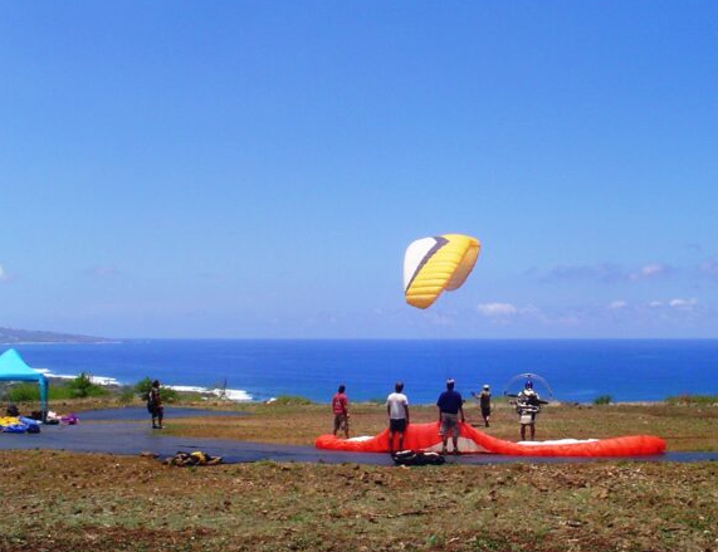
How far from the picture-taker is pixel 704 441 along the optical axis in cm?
2231

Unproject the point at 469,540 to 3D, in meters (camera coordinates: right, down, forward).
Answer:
(1.39, 3.32, 10.82)

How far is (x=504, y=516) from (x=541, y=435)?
1343 cm

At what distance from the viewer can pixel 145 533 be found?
1130 cm

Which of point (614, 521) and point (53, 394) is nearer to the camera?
point (614, 521)

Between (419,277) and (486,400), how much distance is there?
7925 mm

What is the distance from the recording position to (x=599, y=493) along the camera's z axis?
13.4 meters

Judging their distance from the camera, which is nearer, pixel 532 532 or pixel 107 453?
pixel 532 532

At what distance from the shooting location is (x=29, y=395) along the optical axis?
46.0m

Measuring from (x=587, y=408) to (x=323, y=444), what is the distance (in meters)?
21.4

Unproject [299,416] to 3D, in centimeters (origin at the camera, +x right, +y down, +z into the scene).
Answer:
(-236, 562, 3431)

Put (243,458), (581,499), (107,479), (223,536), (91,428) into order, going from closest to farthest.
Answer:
(223,536), (581,499), (107,479), (243,458), (91,428)

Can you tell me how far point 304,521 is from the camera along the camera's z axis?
12.0 metres

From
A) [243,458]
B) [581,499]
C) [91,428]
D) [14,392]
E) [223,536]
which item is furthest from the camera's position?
[14,392]

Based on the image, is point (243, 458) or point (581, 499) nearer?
point (581, 499)

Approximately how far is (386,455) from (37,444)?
9.44 metres

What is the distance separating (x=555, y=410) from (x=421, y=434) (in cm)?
1887

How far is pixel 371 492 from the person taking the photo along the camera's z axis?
14.2m

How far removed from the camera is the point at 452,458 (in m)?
19.0

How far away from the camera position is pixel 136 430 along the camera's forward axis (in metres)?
27.0

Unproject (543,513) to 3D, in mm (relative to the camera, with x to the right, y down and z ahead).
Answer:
(2631, 3383, 12256)

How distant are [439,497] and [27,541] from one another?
612cm

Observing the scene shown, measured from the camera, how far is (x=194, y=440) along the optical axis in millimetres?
23071
